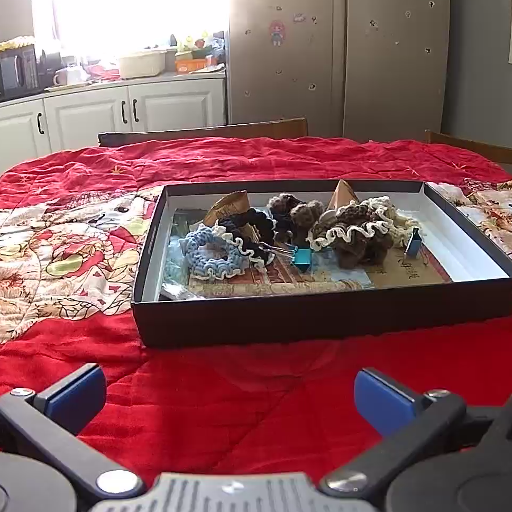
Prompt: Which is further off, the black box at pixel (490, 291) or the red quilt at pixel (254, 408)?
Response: The farther one is the black box.

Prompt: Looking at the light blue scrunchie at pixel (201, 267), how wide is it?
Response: roughly 4.7 centimeters

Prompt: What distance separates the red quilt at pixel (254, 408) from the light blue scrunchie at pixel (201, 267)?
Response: Around 13.8 centimeters.

